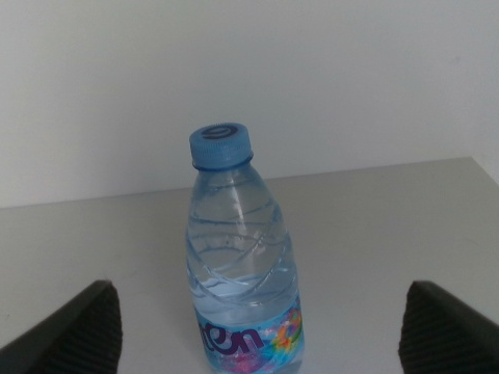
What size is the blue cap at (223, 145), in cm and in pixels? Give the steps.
Actual size ~ 3.0 cm
Edges: (191, 152), (248, 141)
Size in the image = sqrt((248 - 191)**2 + (152 - 141)**2) = 58 px
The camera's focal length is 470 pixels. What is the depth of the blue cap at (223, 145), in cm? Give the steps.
Distance = focal length * actual size / size in the image = 470 * 3.0 / 58 = 24.3 cm
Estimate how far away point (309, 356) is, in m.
0.320
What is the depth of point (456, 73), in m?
0.510
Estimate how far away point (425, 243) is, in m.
0.420
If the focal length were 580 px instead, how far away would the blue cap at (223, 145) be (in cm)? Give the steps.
Distance = focal length * actual size / size in the image = 580 * 3.0 / 58 = 30.0 cm
